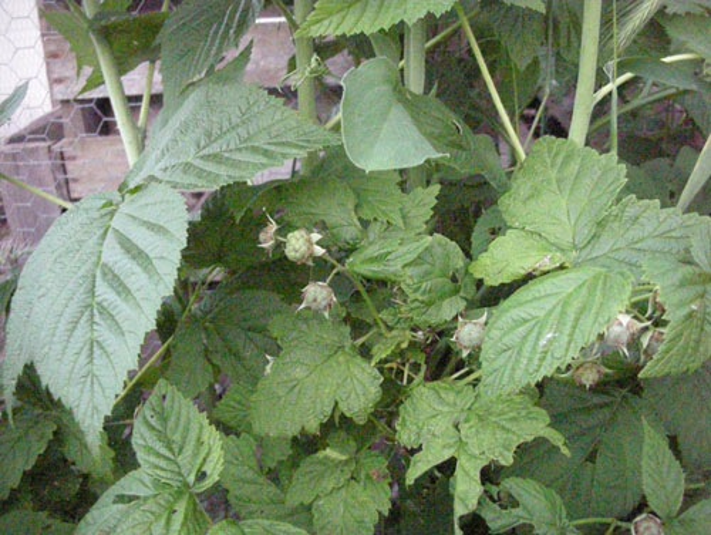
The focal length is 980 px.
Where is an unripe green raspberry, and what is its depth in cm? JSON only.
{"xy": [469, 335], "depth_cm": 43.2}
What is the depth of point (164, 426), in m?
0.459
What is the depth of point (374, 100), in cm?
44.2
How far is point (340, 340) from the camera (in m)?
0.458
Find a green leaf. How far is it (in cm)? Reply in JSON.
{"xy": [225, 137], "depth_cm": 47.4}
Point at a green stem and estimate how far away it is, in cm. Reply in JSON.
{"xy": [415, 84], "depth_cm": 50.7}
